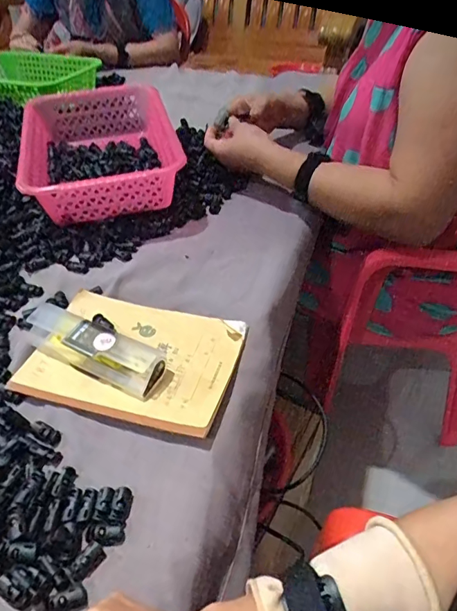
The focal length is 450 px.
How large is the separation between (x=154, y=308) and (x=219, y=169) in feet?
1.01

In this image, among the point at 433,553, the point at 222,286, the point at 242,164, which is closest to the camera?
the point at 433,553

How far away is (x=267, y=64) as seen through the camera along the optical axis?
1772 millimetres

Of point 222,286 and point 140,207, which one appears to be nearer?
point 222,286

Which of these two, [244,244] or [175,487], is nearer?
[175,487]

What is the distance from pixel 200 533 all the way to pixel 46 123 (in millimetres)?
672

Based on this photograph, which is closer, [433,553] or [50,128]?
[433,553]

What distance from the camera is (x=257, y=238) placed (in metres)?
0.62

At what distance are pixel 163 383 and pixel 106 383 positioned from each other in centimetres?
5.6

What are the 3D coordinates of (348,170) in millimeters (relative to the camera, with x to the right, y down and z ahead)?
(160, -179, 598)

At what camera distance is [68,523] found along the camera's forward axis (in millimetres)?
346

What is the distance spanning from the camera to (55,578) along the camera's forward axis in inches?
12.64

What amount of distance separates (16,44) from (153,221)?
0.83 metres

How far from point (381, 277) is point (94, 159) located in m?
0.47

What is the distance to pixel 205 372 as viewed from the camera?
45.1cm

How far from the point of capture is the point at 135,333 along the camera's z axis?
495 mm

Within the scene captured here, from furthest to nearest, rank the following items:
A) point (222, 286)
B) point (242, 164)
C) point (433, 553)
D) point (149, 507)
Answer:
point (242, 164), point (222, 286), point (149, 507), point (433, 553)

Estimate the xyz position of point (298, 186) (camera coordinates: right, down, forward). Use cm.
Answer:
(9.4, -16.1, 60.8)

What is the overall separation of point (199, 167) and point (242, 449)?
0.47 m

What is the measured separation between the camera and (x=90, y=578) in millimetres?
328

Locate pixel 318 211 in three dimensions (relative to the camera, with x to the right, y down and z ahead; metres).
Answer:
(0.128, -0.134, 0.637)

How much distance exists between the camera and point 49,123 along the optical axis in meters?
0.74

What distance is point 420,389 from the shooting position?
107.1cm
